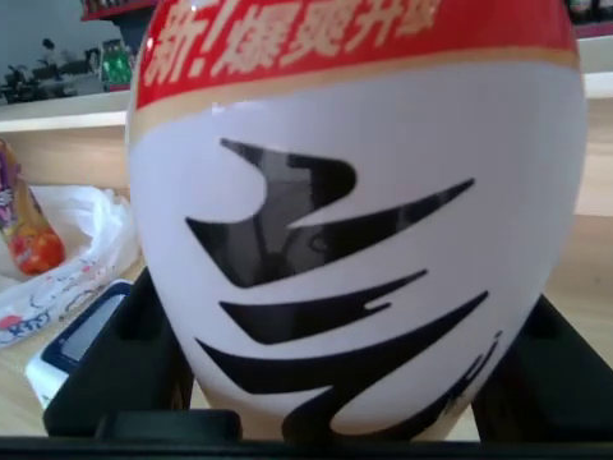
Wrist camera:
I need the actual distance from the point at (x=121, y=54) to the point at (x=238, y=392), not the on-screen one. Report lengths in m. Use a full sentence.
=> Taking depth into account, the point at (x=121, y=54) and the point at (x=238, y=392) are 2.590 m apart.
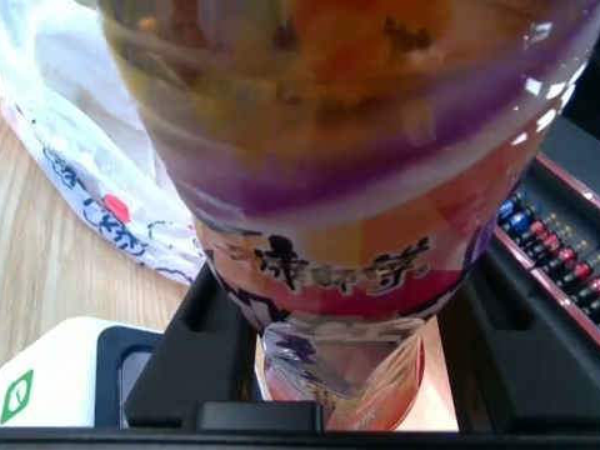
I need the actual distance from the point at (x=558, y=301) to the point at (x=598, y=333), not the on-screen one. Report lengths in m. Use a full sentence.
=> Taking depth into account, the point at (x=558, y=301) and the point at (x=598, y=333) are 0.176 m apart.
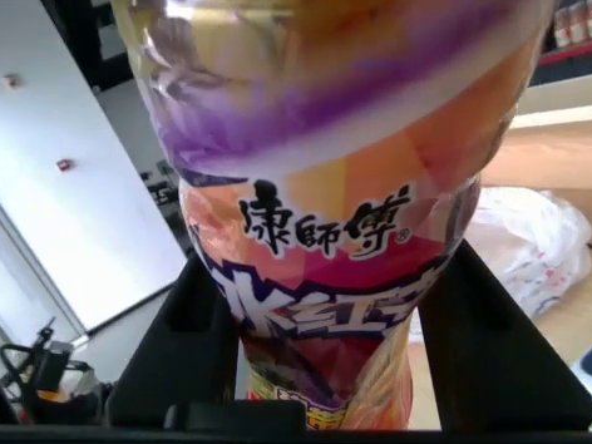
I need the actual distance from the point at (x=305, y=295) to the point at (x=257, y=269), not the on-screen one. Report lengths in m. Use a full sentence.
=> Taking depth into account, the point at (x=305, y=295) and the point at (x=257, y=269) are 0.010 m apart.
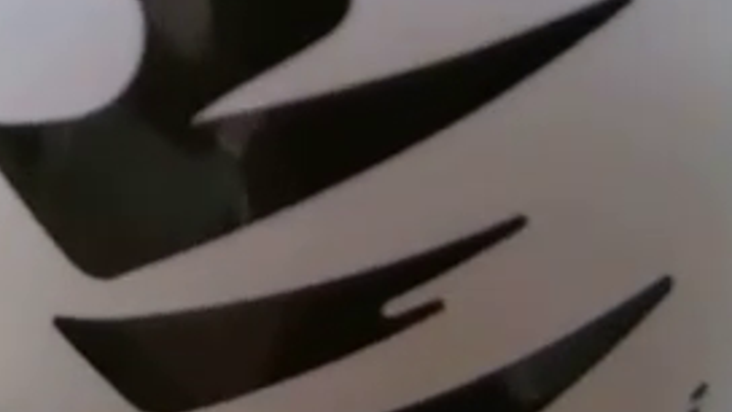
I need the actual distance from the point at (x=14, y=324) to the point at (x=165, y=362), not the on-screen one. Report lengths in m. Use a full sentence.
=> Taking depth into account, the point at (x=14, y=324) and the point at (x=165, y=362) are 0.012 m apart.
